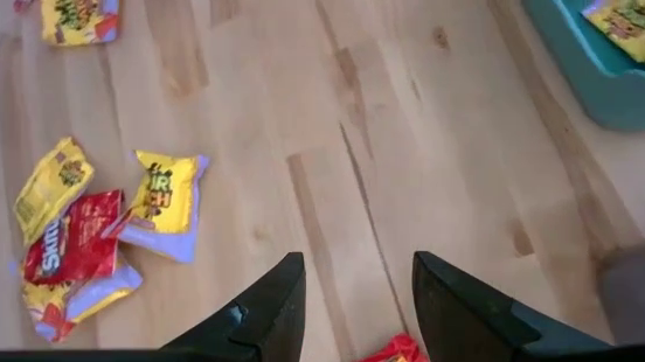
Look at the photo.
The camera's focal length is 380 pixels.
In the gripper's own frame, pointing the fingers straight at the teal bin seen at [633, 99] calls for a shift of 12.9 centimetres right and 4.2 centimetres up.
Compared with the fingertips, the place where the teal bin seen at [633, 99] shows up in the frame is higher.
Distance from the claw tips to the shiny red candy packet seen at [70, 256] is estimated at 25.3 centimetres.
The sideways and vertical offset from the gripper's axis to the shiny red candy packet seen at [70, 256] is 19.7 centimetres left and 7.1 centimetres down.
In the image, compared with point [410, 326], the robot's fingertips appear higher.
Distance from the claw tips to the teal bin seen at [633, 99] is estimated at 15.9 centimetres.
